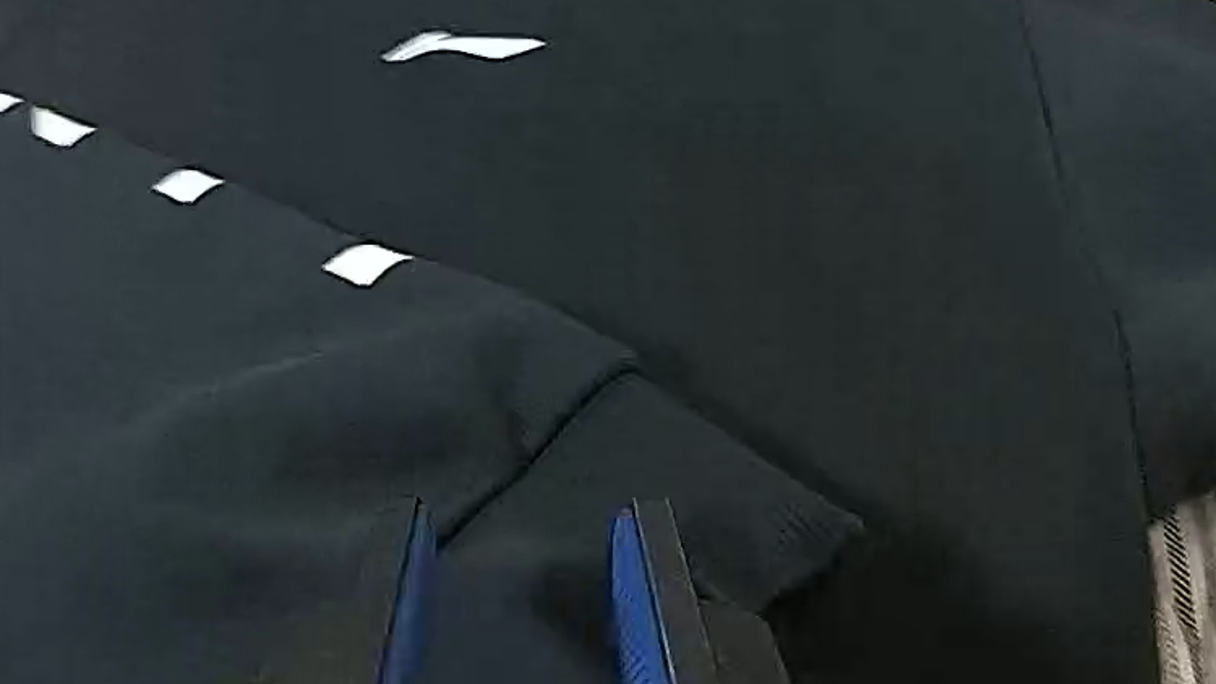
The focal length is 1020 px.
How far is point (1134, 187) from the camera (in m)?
0.224
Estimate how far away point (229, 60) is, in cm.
30.9
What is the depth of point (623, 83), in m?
0.274
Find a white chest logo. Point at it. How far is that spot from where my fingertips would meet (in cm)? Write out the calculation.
Where the fingertips would meet: pixel (528, 552), depth ≈ 12.9 cm
White chest logo: pixel (425, 42), depth ≈ 30.1 cm
Forward = object depth - fingertip depth = 30.1 - 12.9 = 17.2 cm
Right of the fingertips ≈ -3.0 cm
Down from the fingertips ≈ -10.6 cm
Distance = √(forward² + right² + down²) = √(17.2² + (-3.0)² + (-10.6)²) = 20.4 cm
